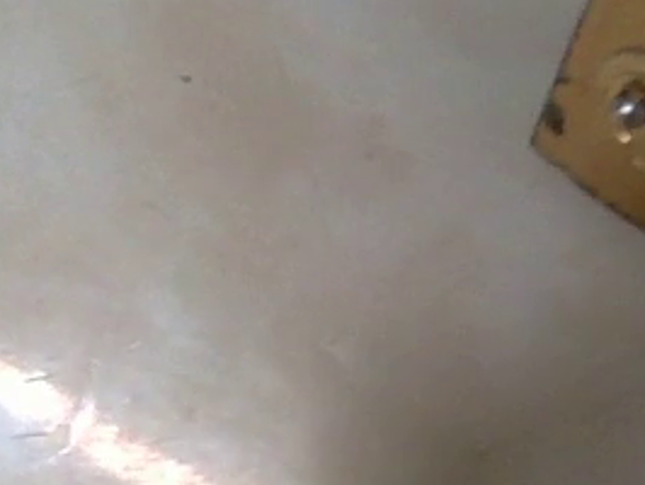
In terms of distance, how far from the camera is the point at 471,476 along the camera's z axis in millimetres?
91

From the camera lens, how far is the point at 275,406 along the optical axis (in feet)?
0.311

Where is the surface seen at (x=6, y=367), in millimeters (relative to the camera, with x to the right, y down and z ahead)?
(-33, 13, 102)

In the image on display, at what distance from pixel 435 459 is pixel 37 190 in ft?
0.157

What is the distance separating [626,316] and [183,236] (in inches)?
1.70

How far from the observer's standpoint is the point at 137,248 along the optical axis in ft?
0.317

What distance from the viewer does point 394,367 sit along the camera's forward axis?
3.59 inches

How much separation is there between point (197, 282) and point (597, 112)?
0.043m

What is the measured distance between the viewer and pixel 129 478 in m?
0.100

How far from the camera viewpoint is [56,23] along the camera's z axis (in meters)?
0.096

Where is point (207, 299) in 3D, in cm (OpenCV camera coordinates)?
(-1.1, 0.6, 9.5)

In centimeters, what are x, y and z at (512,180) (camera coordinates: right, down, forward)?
(1.7, -0.6, 8.6)

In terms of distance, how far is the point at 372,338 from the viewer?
9.2cm

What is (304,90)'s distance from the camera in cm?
9.0

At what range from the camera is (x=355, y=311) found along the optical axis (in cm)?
9.2

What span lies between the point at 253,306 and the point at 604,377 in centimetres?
3.4

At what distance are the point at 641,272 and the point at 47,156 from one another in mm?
59

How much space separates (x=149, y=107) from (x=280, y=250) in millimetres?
19
